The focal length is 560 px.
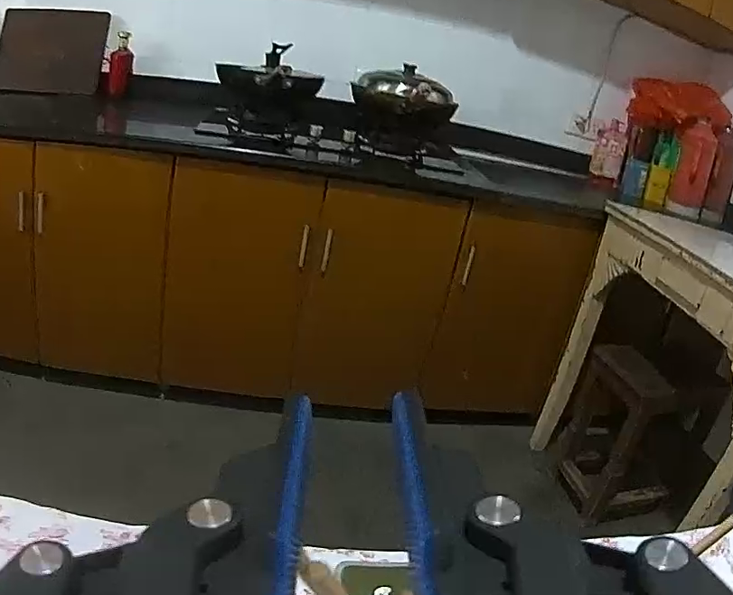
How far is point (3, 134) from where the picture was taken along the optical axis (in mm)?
1154

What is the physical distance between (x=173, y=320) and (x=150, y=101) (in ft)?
2.470

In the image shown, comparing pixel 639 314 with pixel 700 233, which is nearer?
pixel 700 233

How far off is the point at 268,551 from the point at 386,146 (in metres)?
1.521

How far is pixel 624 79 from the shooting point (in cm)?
188.2

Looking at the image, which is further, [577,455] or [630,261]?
[577,455]

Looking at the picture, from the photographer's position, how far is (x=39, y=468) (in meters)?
1.162

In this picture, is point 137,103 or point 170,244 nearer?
point 170,244

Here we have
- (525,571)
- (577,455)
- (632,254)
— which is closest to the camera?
(525,571)

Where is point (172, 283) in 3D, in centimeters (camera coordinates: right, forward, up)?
(-51.1, 140.0, 3.5)

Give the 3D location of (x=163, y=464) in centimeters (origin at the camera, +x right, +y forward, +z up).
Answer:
(-51.7, 131.3, -43.3)

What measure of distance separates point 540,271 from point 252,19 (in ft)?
3.992

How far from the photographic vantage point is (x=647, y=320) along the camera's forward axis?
1624 mm

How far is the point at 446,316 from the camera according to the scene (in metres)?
1.551

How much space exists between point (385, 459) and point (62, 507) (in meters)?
0.872

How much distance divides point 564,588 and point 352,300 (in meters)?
1.423

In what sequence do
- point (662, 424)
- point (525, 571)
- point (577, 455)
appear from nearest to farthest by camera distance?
point (525, 571) → point (577, 455) → point (662, 424)

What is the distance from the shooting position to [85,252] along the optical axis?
1.324 meters

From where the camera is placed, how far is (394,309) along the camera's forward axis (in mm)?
1518

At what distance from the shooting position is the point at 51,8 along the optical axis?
4.836ft

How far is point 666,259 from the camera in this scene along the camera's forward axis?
3.797 ft

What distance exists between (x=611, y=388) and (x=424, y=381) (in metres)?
0.552

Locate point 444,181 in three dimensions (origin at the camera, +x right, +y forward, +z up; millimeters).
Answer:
(199, 1387, 296)
